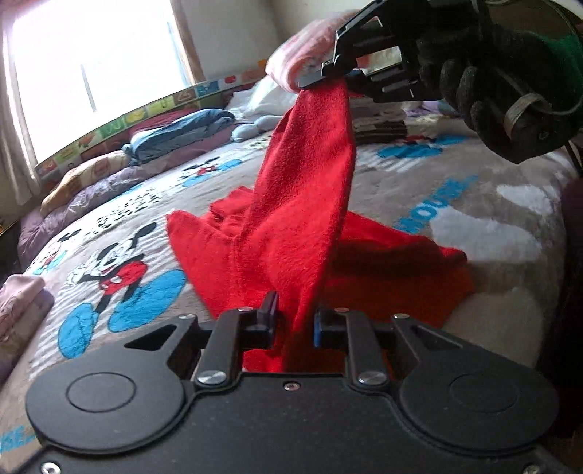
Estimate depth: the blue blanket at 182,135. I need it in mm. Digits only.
1186
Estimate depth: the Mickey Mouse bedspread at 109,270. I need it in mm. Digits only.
363
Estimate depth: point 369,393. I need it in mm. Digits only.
56
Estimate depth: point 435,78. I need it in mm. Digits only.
167
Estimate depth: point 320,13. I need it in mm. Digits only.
1318
